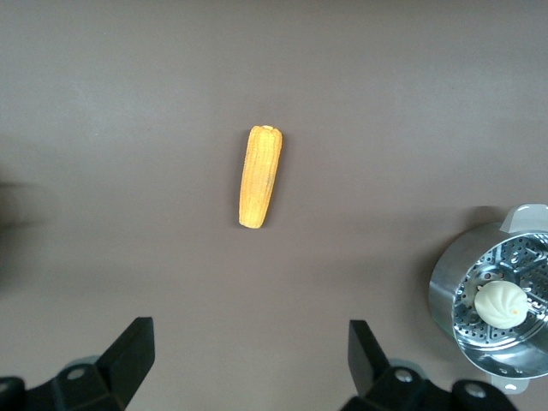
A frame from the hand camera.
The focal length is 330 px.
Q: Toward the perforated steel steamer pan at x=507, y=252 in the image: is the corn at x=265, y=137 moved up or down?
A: down
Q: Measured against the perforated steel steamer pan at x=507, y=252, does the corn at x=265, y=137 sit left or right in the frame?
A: left
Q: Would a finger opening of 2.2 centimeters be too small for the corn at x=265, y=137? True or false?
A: true
